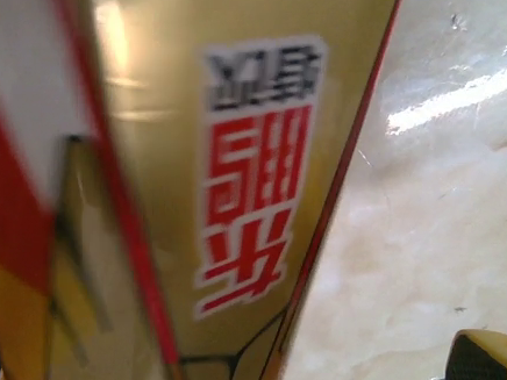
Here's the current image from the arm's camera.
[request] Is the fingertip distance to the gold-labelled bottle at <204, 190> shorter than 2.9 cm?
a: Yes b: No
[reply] b: No
